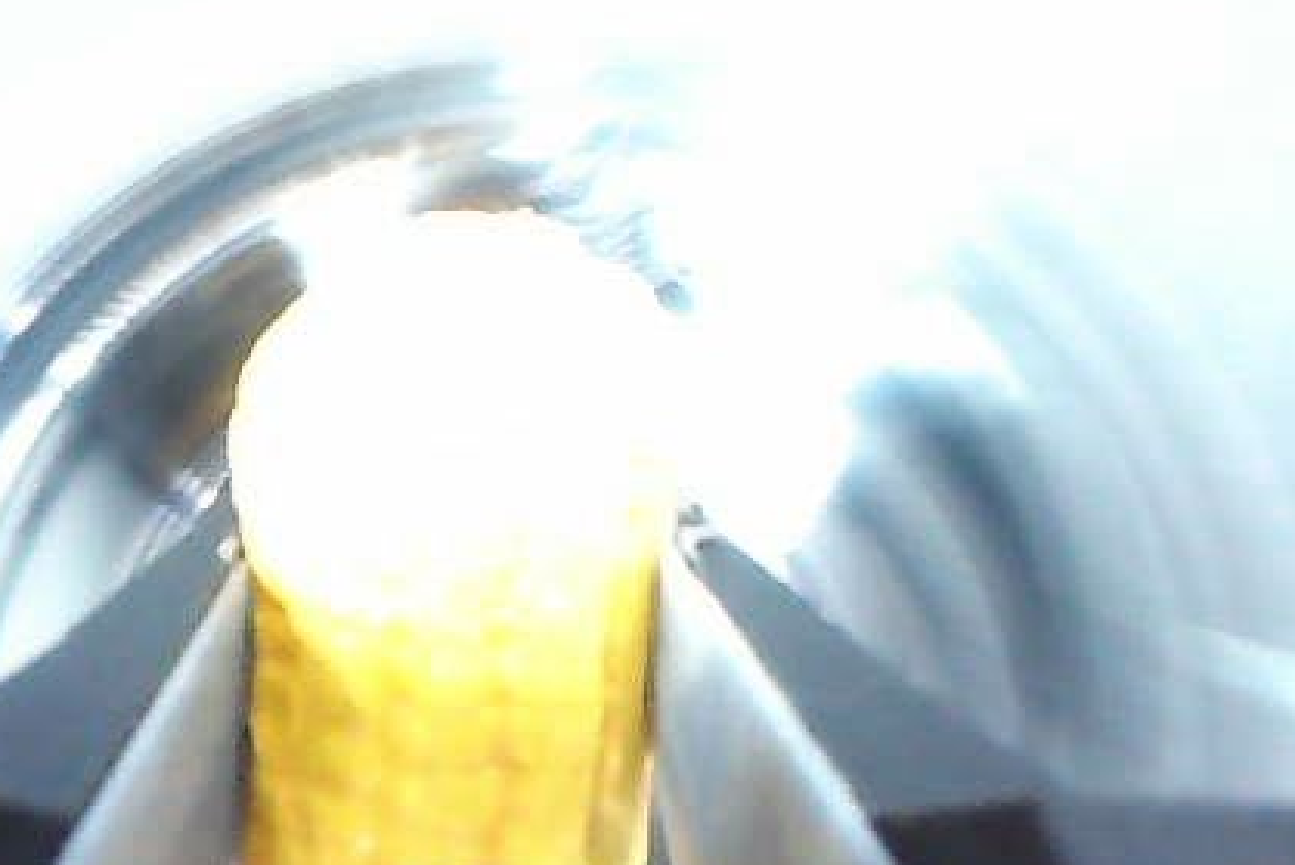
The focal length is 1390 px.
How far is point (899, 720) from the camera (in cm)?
9.0
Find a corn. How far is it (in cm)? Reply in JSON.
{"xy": [447, 444], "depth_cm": 11.2}
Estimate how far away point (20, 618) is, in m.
0.28
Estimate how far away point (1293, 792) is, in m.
0.32
